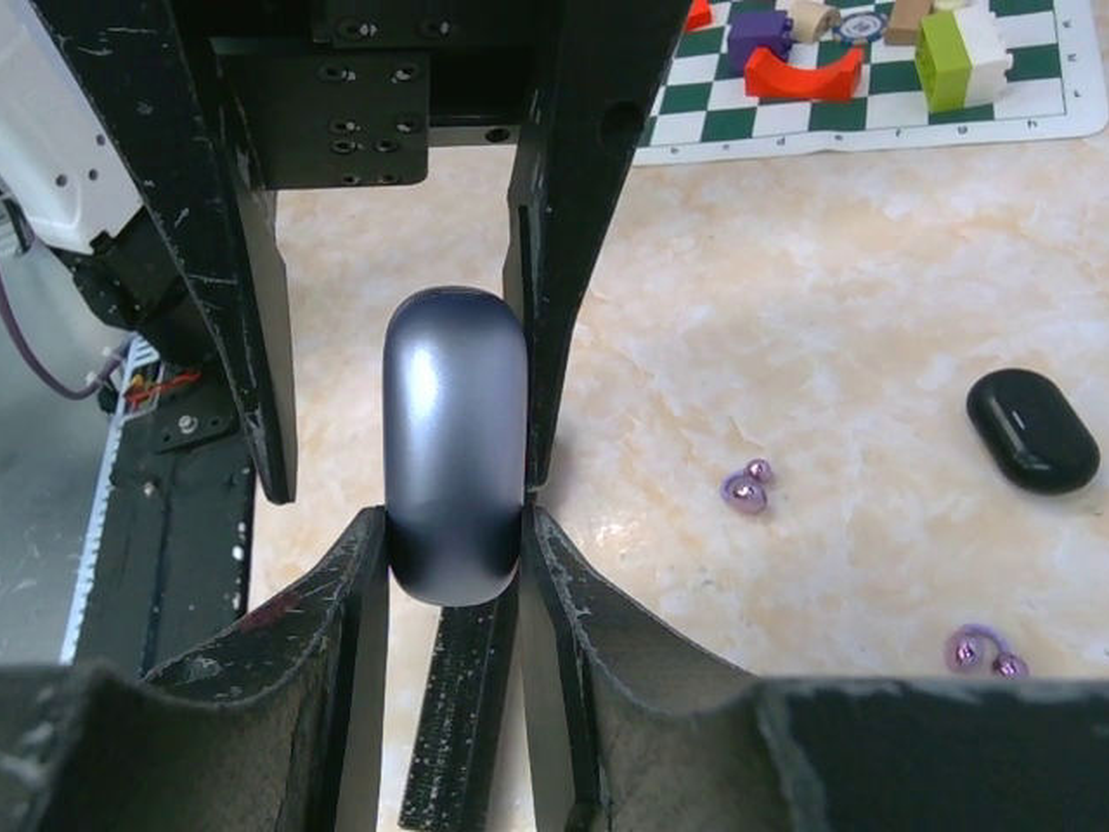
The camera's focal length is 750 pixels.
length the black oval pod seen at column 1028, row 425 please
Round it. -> It's about 6 centimetres long.
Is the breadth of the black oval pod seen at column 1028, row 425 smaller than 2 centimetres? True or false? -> False.
